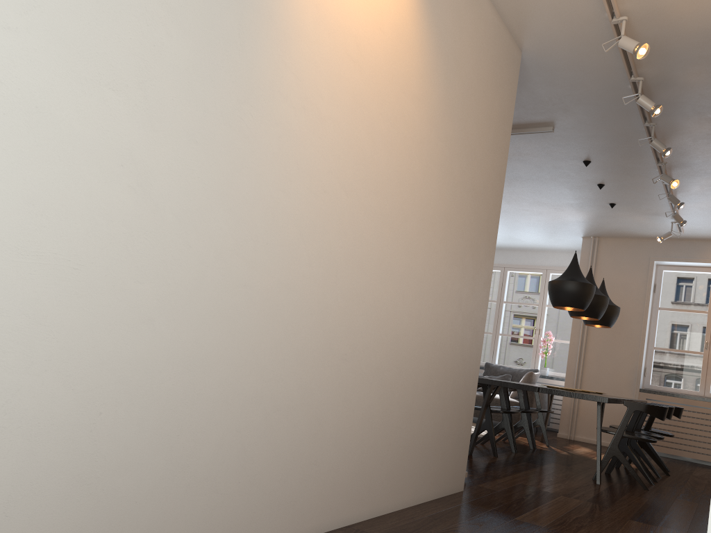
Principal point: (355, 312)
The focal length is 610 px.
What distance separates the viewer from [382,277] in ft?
8.83

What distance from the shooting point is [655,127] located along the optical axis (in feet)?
15.5

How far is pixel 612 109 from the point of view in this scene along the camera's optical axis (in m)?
4.54

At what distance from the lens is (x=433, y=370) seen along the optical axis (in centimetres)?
323

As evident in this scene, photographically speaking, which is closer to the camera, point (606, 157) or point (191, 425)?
point (191, 425)

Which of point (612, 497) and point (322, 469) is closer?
point (322, 469)

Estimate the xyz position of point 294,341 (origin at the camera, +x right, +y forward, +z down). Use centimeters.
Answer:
(-22, 221, 10)

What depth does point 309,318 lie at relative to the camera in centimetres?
227

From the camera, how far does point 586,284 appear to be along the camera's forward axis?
5.40m

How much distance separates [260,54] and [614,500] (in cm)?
369

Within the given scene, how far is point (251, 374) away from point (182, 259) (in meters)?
0.48

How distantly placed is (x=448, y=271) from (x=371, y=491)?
122cm

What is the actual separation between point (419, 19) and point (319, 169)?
3.42ft

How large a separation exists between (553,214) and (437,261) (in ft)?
16.4

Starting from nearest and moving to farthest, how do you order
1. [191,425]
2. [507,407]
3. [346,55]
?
[191,425] < [346,55] < [507,407]

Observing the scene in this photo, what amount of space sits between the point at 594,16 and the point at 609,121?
4.84 feet

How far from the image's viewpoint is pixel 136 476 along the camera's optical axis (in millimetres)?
1670

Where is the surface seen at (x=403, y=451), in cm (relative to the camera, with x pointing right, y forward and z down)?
(23, 302, 68)

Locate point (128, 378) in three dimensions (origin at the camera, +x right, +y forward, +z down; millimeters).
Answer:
(-600, 1619, 174)

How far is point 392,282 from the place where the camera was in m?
2.77

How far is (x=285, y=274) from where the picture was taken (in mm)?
2127

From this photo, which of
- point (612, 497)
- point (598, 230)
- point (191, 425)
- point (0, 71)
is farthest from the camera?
point (598, 230)

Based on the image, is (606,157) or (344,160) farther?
(606,157)
